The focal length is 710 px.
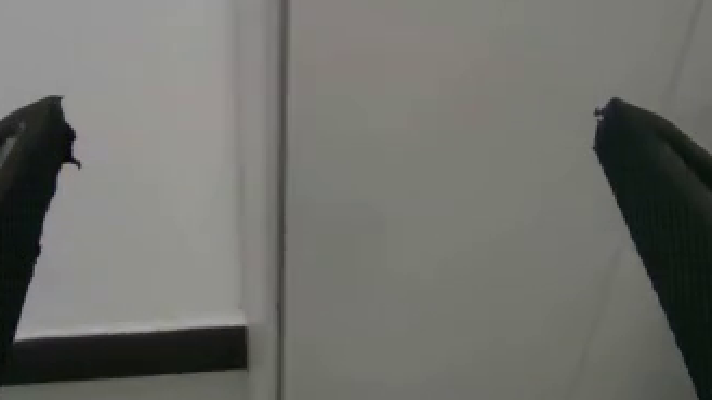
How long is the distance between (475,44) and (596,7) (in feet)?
0.26

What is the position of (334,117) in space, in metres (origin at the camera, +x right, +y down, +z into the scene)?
(-0.016, -0.052, 0.443)

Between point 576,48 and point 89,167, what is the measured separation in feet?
1.67

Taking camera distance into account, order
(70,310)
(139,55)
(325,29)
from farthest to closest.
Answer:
(70,310) > (139,55) > (325,29)

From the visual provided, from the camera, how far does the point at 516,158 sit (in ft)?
1.63

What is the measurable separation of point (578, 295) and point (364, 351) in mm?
178

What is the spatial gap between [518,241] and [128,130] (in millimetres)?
413

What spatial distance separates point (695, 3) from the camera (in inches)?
18.16

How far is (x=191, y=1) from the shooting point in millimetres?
661

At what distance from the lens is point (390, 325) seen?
1.842ft

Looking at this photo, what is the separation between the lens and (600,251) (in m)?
0.57

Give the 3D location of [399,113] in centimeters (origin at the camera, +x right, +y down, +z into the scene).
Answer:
(2.6, -5.6, 45.4)

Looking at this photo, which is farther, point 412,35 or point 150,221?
point 150,221

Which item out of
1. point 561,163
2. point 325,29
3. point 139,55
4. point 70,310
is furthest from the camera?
point 70,310

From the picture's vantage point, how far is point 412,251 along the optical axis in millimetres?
523

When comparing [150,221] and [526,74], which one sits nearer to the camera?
[526,74]

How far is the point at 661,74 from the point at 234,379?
62.8cm

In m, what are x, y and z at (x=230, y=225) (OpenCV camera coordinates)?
(-0.148, 0.030, 0.804)

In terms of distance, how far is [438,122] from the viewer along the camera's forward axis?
465 mm

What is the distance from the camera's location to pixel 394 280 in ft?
1.75

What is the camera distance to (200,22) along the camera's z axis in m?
0.67

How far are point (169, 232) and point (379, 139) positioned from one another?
0.41m

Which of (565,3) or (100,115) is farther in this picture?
(100,115)
